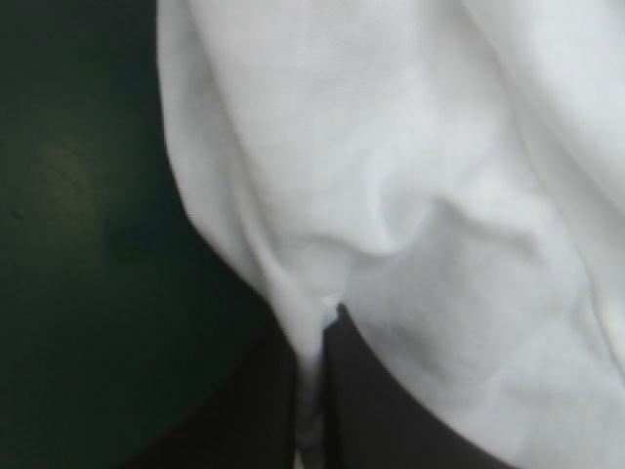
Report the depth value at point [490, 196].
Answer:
Around 11.7 cm.
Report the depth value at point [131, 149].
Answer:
Around 9.5 cm.
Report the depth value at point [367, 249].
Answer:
Around 10.9 cm.
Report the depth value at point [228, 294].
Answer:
Around 10.7 cm.
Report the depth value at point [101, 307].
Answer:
Around 10.8 cm.
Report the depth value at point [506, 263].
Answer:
Around 12.0 cm.
